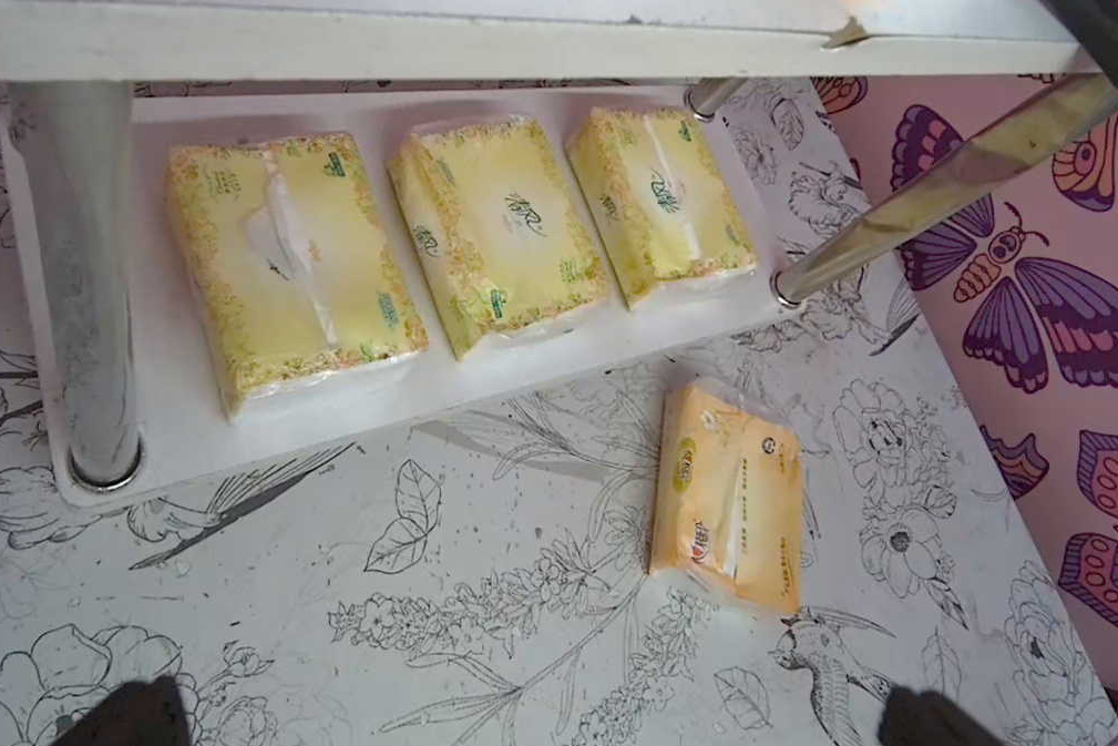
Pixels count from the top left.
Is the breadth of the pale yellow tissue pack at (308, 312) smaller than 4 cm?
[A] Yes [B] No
[B]
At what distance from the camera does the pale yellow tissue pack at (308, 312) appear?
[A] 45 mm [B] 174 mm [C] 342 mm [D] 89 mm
[C]
